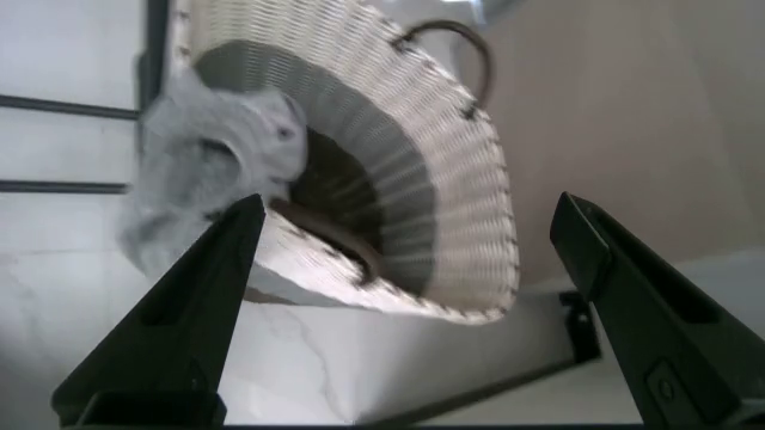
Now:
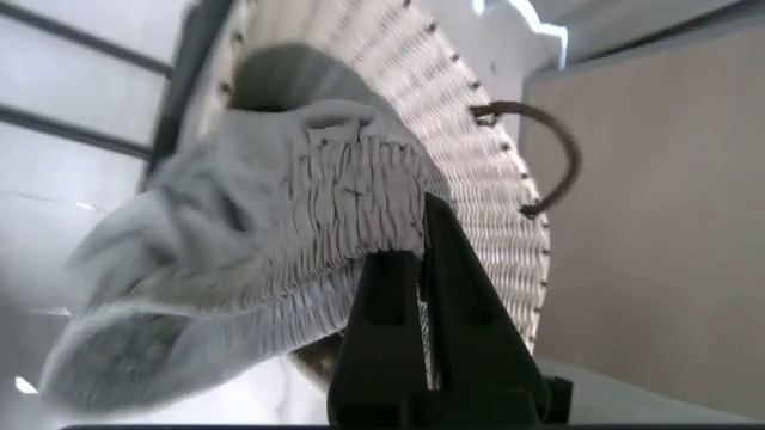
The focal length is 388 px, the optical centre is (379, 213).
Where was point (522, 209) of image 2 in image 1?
[463, 115]
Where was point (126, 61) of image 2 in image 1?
[97, 117]
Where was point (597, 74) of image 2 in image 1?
[510, 15]
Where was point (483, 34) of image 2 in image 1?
[402, 16]
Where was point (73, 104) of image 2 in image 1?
[62, 164]
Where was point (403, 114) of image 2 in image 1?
[342, 75]
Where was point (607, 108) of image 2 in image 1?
[529, 38]
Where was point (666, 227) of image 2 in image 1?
[612, 116]
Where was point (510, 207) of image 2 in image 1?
[453, 117]
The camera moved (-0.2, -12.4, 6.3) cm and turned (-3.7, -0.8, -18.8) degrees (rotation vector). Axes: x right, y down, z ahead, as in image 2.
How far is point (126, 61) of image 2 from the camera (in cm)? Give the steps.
Same point in image 1: (97, 117)
Lens distortion: small
With the camera's turn undone = (97, 117) rotated by (3.7, 0.8, 18.8) degrees = (149, 4)
Disparity in y = 4 − 61 = -57 px
Pixels from centre = 4 − 213 = -209 px
Depth = (focal length × move down − pixels from centre × move ahead) / disparity = (388 × (-12.4) − (-209) × 6.3) / (-57) = (-4811.2 − (-1316.7)) / (-57) = -3494.5 / (-57) = 61.3 cm
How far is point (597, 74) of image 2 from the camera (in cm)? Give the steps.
Same point in image 1: (510, 15)
Lens distortion: small
With the camera's turn undone = (510, 15) rotated by (3.7, 0.8, 18.8) degrees = (584, 38)
Disparity in y = 38 − 74 = -36 px
Pixels from centre = 38 − 213 = -175 px
Depth = (focal length × move down − pixels from centre × move ahead) / disparity = (388 × (-12.4) − (-175) × 6.3) / (-36) = (-4811.2 − (-1102.5)) / (-36) = -3708.7 / (-36) = 103.0 cm
